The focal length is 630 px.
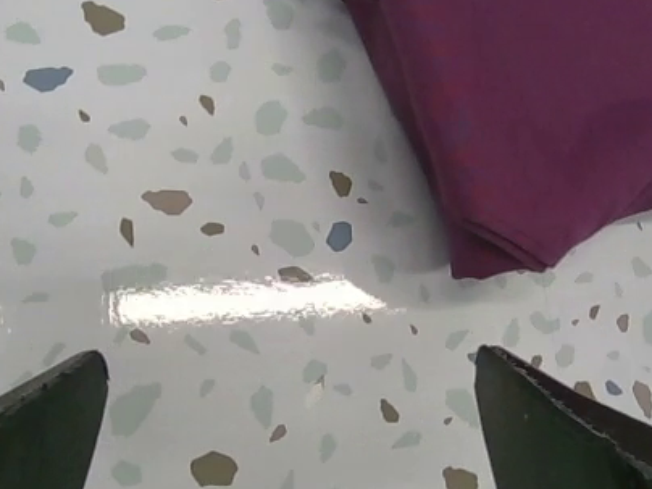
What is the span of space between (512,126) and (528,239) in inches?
1.89

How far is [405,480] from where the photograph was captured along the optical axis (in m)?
0.28

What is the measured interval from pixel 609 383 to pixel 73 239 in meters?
0.28

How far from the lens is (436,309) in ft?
1.01

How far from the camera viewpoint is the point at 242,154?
29.1cm

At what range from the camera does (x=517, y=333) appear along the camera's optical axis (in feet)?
1.05

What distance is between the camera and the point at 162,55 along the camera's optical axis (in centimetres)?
28.8

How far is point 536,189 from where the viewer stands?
0.846 ft

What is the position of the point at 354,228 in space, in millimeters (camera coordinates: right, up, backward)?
(14, 8, -302)

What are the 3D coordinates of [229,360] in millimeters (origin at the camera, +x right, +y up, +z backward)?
(-41, -49, -267)

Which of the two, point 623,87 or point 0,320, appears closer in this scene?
point 0,320

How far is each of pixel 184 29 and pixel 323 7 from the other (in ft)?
0.24

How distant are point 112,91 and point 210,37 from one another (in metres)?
0.05

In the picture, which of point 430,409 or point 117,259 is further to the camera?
point 430,409

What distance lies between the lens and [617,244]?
0.36 m

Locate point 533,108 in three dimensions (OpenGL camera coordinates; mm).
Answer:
(89, 58, -269)

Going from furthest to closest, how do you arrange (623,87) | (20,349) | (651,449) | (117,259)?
(623,87)
(117,259)
(20,349)
(651,449)

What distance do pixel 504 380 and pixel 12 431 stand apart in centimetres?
9.1

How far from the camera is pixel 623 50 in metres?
0.30

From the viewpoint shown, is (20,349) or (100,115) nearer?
(20,349)

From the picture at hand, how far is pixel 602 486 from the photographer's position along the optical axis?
0.08 m

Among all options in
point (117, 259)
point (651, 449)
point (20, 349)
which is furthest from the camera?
point (117, 259)

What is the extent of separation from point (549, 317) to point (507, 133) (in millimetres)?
118
